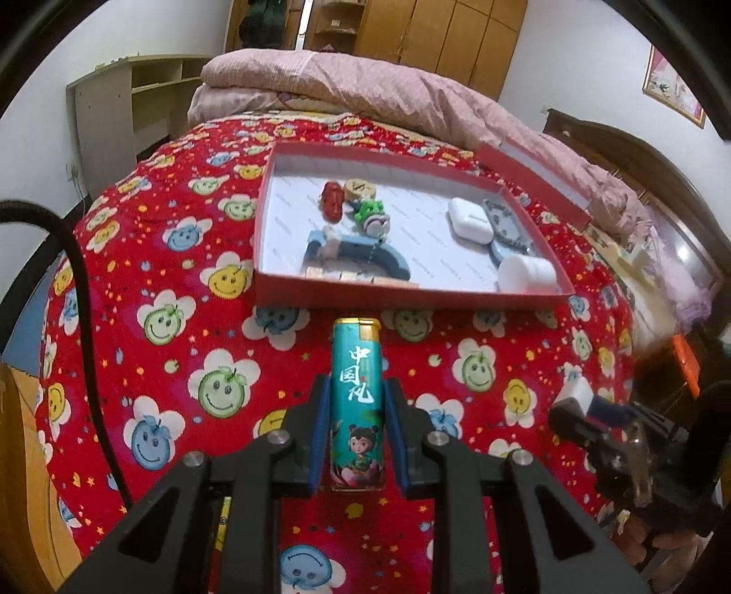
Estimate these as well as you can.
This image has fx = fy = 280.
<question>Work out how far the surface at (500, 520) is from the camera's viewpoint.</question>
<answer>0.056 m</answer>
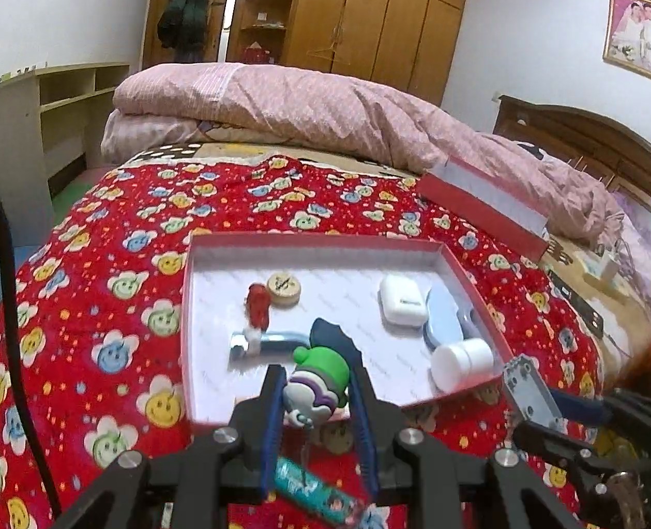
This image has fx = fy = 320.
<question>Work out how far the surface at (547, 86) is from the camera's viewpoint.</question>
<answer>1.602 m</answer>
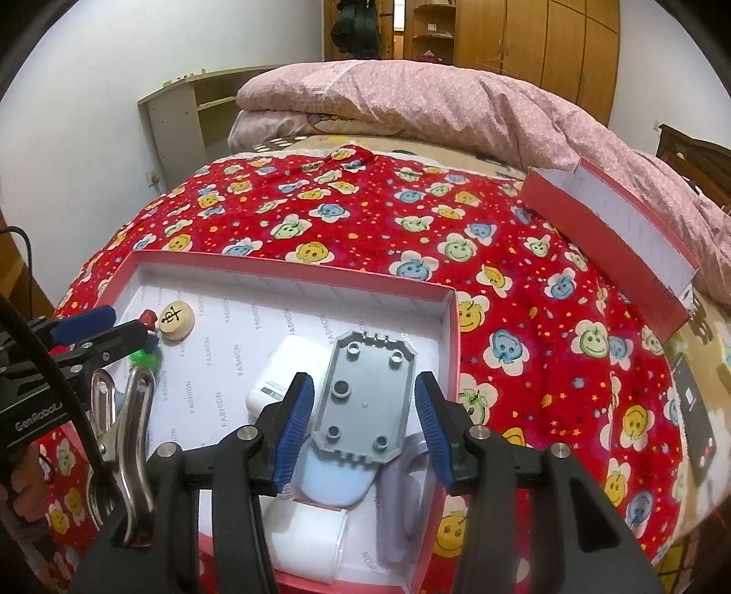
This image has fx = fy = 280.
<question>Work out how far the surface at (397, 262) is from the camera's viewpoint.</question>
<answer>0.233 m</answer>
